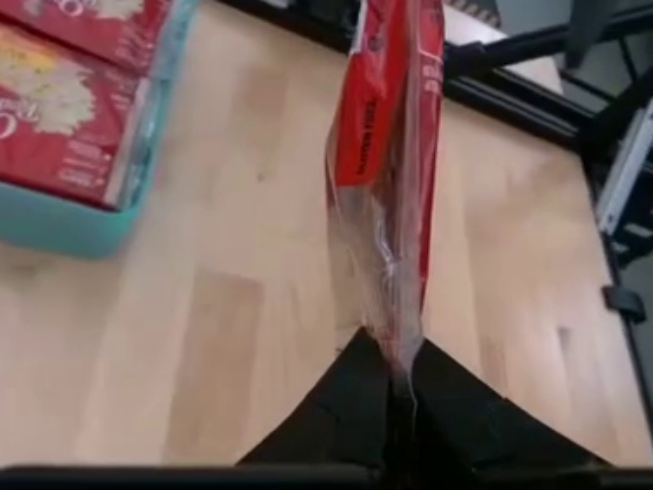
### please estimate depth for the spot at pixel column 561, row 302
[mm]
528 mm

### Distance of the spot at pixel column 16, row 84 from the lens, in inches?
12.6 in

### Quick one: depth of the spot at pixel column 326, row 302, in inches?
16.3 in

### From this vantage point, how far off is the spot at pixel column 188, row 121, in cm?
44.6 cm

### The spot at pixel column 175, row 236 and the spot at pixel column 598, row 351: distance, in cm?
39.2 cm

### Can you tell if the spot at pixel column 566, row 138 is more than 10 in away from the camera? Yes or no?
Yes

